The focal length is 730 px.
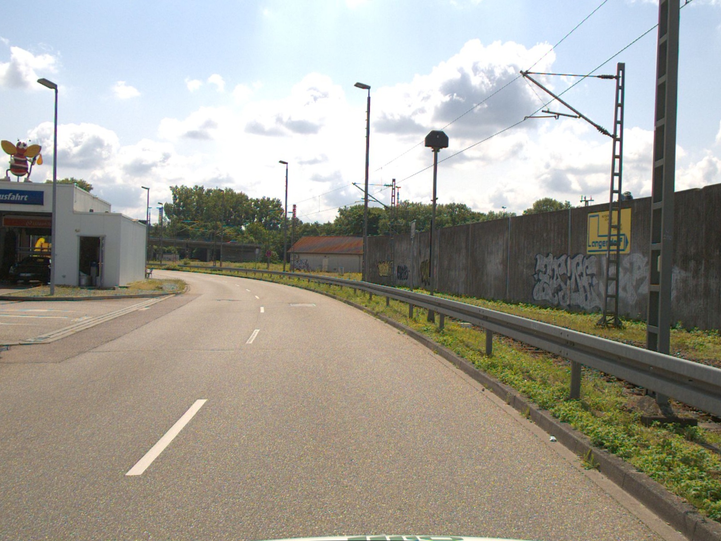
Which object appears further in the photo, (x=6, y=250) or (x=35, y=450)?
(x=6, y=250)

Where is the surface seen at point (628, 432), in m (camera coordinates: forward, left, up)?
(6.07, -2.24, -1.29)

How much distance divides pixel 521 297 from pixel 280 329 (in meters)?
19.0

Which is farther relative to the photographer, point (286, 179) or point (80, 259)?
point (286, 179)

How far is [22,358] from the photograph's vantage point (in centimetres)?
1196

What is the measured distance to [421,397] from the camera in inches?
336

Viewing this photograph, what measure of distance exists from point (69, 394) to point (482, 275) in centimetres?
3208

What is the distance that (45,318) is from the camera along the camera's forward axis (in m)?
19.4

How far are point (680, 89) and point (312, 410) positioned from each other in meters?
4.84

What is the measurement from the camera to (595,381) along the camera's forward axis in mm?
9725

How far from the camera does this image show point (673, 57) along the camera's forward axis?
7.15 m

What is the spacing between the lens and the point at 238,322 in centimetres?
1940

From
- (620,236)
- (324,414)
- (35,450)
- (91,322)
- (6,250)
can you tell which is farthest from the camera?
(6,250)

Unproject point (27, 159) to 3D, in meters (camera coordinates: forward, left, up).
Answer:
(34.26, 15.63, 4.97)

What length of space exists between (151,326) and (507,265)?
21866 mm

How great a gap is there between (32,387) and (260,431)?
4203 mm

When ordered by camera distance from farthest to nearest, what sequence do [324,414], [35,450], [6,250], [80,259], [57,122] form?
[6,250]
[80,259]
[57,122]
[324,414]
[35,450]

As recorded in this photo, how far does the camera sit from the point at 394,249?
53.4 meters

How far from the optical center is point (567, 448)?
629 cm

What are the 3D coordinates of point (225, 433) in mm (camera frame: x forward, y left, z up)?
(6755, 1250, -1434)

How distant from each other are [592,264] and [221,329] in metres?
16.2

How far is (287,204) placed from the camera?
6575 centimetres
